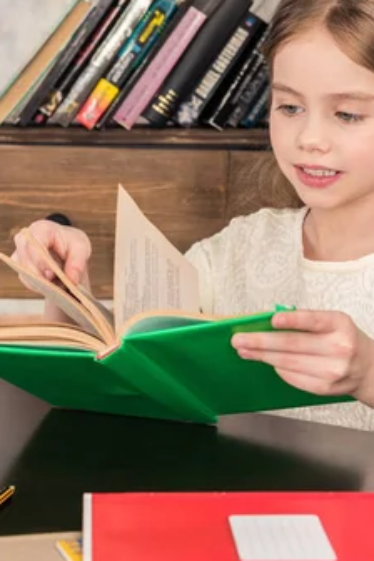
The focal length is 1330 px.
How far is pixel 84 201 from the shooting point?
2.56m

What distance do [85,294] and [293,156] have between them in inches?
14.7

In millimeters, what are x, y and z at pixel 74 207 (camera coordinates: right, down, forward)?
(-216, -139, 2563)

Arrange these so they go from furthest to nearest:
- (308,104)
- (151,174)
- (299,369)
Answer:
(151,174) → (308,104) → (299,369)

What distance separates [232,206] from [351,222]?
0.93 m

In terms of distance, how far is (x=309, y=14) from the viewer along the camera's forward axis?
1.58 metres

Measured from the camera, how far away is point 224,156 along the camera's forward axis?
255 centimetres

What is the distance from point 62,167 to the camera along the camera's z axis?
2545 millimetres

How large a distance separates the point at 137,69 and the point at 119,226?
1491mm

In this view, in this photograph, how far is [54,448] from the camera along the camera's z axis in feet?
3.95

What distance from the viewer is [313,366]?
1090 mm

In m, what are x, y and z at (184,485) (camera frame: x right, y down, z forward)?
(0.00, 0.17, 1.10)

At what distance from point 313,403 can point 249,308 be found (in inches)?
21.9

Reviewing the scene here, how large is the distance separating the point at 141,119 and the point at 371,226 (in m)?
1.11

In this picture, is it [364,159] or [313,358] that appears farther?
[364,159]

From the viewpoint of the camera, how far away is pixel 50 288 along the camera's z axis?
1.19 m

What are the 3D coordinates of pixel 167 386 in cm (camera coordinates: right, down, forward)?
(-2, 9, 119)

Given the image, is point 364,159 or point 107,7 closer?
point 364,159

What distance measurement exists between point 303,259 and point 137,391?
0.52 meters

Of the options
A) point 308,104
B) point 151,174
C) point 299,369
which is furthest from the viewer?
point 151,174

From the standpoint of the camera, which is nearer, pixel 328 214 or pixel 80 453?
pixel 80 453

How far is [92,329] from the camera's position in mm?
1220

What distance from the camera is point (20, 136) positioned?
2.62 metres
